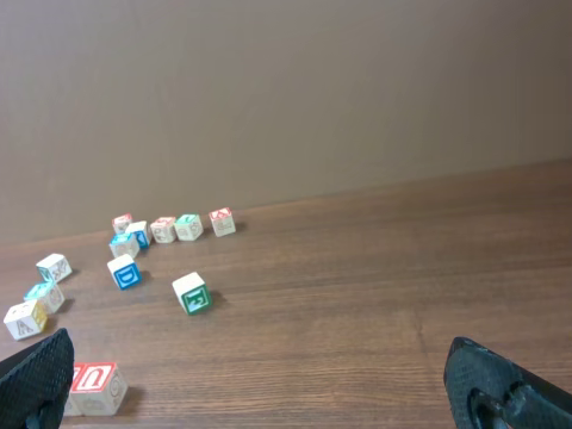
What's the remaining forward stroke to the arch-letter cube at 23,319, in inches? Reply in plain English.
Measured along the approach axis, the fingertips are short of the arch-letter cube at 23,319 by 10.7 in.

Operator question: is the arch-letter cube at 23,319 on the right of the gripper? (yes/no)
no

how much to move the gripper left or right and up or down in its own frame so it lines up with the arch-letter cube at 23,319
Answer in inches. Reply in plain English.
To line the gripper up with the arch-letter cube at 23,319 in its own frame, it should move 10.6 in to the left and 8.7 in down.

